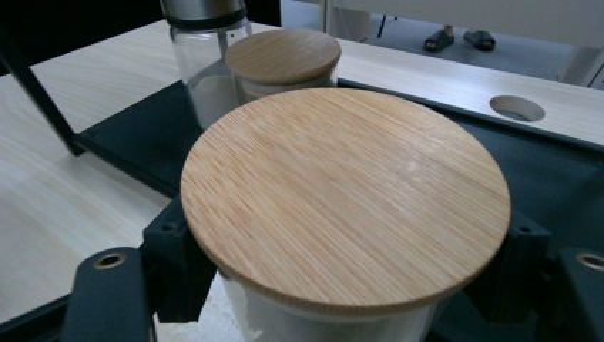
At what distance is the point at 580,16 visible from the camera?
1.334 meters

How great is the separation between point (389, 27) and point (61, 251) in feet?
9.061

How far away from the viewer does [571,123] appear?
0.322 metres

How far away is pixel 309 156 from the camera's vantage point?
3.16 inches

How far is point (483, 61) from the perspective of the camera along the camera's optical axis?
2.028 metres

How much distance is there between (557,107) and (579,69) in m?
1.638

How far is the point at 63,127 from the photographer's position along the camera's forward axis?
0.262m

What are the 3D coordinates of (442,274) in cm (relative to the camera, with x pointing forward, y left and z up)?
(5.6, -2.6, -1.9)

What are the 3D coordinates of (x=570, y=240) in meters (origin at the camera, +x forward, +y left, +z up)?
(0.204, -0.178, -0.046)

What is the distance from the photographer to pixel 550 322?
0.065 m

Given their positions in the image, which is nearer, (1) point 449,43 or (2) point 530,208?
(2) point 530,208

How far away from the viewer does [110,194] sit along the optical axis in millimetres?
252

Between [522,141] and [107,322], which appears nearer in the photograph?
[107,322]

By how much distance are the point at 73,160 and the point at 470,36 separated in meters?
2.651

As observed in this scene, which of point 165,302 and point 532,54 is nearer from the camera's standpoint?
point 165,302

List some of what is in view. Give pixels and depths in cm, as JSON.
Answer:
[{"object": "round wooden lid", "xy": [345, 193], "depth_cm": 7.1}]

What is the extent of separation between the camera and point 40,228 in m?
0.227

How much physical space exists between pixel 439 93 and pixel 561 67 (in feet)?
7.265
